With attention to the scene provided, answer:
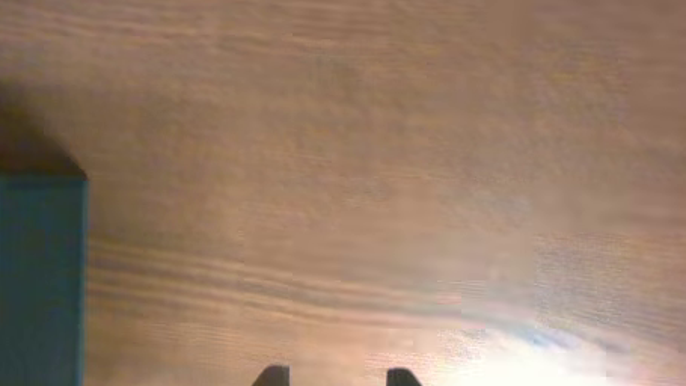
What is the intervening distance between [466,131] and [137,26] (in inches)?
8.78

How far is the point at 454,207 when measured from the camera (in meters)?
0.317

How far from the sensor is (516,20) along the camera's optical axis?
30.9 centimetres

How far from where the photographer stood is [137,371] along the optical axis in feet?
1.092

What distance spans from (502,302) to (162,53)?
0.904ft

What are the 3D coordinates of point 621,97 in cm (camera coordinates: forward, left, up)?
(30.9, -17.4, 6.0)

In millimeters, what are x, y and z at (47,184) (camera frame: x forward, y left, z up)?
(283, 173, 5)

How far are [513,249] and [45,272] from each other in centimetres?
29.0

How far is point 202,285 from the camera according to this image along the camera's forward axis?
0.327 meters

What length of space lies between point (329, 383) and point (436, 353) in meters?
0.075

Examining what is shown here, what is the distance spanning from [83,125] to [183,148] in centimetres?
6.9

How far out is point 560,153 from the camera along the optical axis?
313 mm

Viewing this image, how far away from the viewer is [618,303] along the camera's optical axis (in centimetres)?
31.7

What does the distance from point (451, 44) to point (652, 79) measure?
12.6 centimetres

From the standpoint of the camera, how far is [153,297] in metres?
0.329

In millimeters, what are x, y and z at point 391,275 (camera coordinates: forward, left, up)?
(322, -32, -54)

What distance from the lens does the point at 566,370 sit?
0.321 m

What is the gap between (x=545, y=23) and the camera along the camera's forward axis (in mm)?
308
